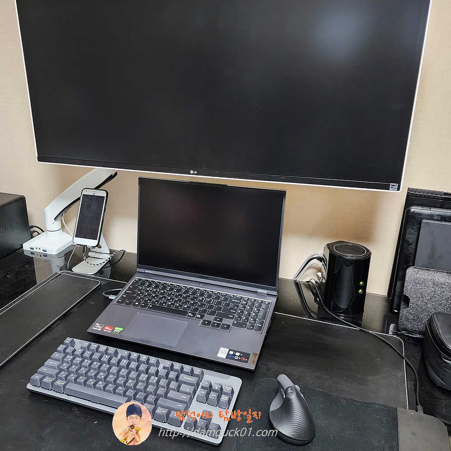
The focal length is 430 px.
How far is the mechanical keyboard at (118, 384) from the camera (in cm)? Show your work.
Edge pixels: (48, 359), (231, 412)
Physical size ≈ 33.3 cm
Apparent size = √((231 - 48)² + (412 - 359)²) = 191 px
Distance = focal length · physical size / apparent size = 430 · 33.3 / 191 = 75.0 cm
